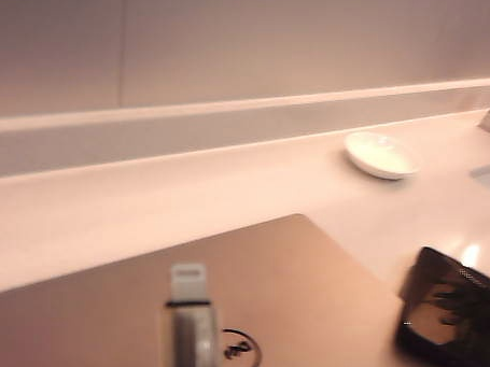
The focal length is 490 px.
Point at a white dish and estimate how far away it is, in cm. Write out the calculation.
Location: (377, 154)
Opposite edges: (346, 148), (416, 164)
Size in pixels = sqrt((416 - 346)**2 + (164 - 148)**2) = 72 px
Physical size ~ 9.6 cm
Distance from the camera = focal length * physical size / size in pixels = 490 * 9.6 / 72 = 65.3 cm
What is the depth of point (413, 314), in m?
0.381
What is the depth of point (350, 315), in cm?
37.9
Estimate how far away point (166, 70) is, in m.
0.502
